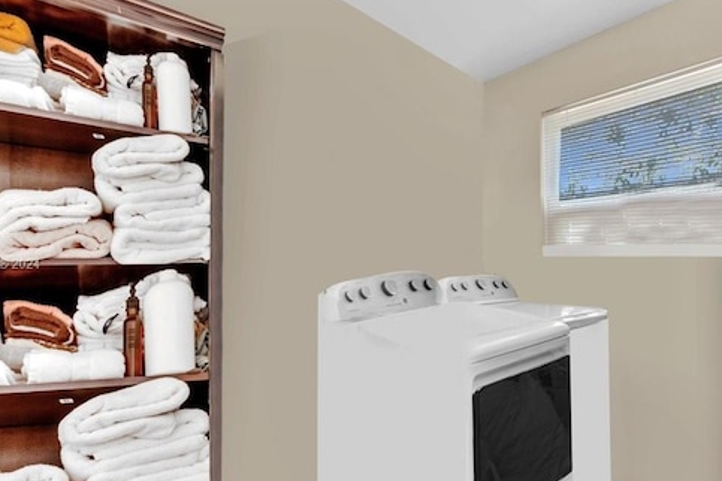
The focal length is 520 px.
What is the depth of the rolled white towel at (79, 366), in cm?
124.1
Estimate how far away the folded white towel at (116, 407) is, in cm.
130.5
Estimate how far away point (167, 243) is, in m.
1.367
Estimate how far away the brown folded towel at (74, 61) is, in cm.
135.2
